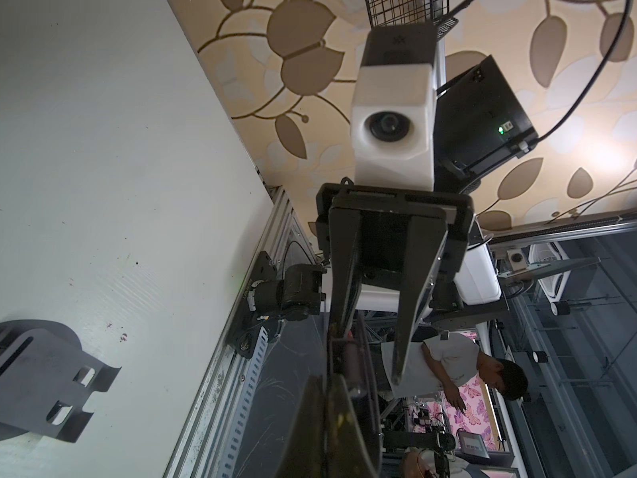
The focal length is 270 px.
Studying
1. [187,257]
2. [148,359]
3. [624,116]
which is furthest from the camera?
[624,116]

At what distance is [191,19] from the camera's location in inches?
20.56

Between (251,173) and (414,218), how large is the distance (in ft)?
1.615

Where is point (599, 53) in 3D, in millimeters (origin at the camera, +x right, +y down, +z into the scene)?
(496, -305, 454)

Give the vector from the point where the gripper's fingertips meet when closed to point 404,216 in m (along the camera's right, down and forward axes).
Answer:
(0.053, -0.064, 0.074)

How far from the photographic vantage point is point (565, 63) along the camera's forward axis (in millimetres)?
470

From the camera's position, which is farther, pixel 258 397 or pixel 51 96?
pixel 258 397

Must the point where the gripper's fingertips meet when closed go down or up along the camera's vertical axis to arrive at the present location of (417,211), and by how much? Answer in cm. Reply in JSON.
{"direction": "up", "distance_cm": 6.6}

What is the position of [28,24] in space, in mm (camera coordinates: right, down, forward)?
(-277, -192, 262)

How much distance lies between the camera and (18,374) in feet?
0.688

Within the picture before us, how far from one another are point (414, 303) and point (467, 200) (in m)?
0.077

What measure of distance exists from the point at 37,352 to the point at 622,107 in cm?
92.3

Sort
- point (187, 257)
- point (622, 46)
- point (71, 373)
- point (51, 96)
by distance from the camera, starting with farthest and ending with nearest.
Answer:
1. point (622, 46)
2. point (187, 257)
3. point (51, 96)
4. point (71, 373)

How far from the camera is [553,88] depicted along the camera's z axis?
19.57 inches

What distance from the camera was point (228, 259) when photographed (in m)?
0.482

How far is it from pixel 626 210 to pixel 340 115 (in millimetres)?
735

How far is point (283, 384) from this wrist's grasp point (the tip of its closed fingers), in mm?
560

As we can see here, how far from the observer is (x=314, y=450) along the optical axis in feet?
0.203

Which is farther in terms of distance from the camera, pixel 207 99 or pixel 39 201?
pixel 207 99

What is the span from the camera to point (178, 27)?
445 mm

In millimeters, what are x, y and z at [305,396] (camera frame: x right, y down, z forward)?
(-4, 46, 83)

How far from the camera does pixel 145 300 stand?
1.085ft

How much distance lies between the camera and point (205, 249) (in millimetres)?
435

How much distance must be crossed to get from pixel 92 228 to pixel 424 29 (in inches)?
13.48

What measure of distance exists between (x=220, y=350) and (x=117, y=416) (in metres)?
0.157

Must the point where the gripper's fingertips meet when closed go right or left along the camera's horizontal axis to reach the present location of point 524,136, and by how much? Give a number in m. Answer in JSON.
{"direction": "right", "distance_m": 0.154}

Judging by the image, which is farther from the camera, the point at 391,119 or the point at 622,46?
the point at 622,46
